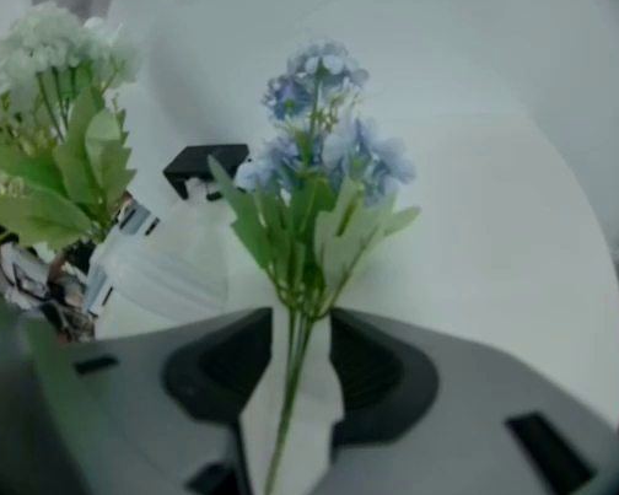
From the camera, how far is the spot at pixel [322, 340] in cm? Answer in a sentence.
Answer: The depth at the spot at pixel [322, 340] is 13.0 centimeters.
From the camera, how far is the spot at pixel [414, 65] in cm? Answer in a sentence.
Answer: The depth at the spot at pixel [414, 65] is 15.4 centimeters.
From the camera, how far is the spot at pixel [278, 216] in cm? Answer in a sentence.
Answer: The depth at the spot at pixel [278, 216] is 10.6 centimeters.
From the camera, how far is the spot at pixel [445, 163] in cm? Answer in a sentence.
Answer: The depth at the spot at pixel [445, 163] is 16.2 centimeters.
